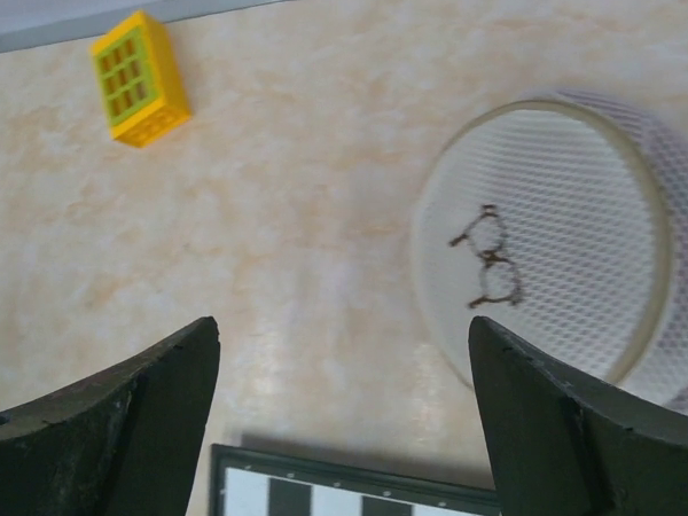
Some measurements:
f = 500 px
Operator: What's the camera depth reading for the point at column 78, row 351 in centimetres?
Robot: 46.9 cm
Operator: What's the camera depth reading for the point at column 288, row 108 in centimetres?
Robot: 39.3 cm
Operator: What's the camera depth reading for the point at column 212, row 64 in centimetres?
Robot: 42.8 cm
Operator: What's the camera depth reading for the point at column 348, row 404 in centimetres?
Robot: 35.4 cm
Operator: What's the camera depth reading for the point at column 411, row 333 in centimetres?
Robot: 33.9 cm
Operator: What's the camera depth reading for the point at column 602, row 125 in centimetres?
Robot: 22.2 cm
